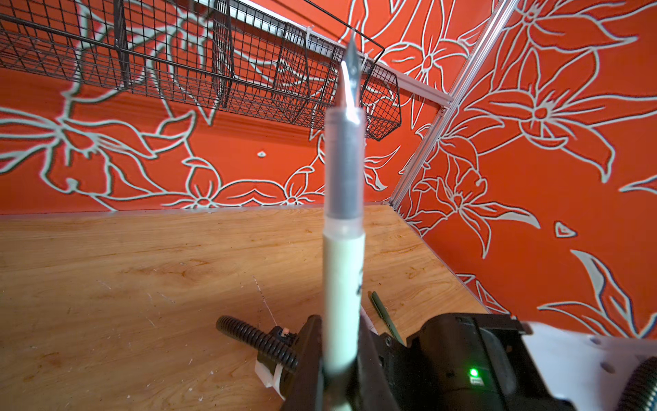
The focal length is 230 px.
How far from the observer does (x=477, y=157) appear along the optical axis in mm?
720

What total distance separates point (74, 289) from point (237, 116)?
0.365m

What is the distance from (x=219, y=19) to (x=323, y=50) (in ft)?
0.612

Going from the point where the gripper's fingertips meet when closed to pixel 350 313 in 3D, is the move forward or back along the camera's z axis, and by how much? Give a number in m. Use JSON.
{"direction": "back", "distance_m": 0.028}

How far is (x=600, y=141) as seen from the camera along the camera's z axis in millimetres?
517

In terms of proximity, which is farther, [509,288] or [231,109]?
[509,288]

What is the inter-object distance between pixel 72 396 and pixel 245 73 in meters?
0.483

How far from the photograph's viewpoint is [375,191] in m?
0.877

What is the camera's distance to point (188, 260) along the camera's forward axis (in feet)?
1.408

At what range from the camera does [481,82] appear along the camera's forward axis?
70.7 centimetres

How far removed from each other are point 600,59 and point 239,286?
889 millimetres

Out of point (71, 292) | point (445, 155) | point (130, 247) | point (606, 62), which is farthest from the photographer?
point (445, 155)

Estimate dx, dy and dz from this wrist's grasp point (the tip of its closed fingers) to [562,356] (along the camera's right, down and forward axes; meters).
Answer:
(0.144, 0.043, 0.050)

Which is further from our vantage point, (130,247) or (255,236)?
(255,236)

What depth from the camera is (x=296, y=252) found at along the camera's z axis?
0.542 meters

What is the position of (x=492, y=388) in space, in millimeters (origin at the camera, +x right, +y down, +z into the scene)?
(94, 107, 137)

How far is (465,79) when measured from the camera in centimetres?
72.7

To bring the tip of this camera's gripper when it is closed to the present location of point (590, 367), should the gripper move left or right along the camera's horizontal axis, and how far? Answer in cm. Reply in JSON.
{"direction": "right", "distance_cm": 15.4}

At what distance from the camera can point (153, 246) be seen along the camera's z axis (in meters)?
0.425

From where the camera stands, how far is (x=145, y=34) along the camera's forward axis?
1.142ft

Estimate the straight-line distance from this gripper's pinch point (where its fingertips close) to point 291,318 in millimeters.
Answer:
364

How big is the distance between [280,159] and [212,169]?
0.160m

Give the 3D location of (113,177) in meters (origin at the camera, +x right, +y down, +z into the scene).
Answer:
(-0.421, -0.035, 0.438)

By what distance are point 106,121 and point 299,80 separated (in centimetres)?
34.9

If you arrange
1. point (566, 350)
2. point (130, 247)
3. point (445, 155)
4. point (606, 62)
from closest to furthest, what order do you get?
point (566, 350) < point (130, 247) < point (606, 62) < point (445, 155)

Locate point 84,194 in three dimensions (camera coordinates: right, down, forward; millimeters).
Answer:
(-468, -6, 430)

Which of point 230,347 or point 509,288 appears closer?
point 230,347
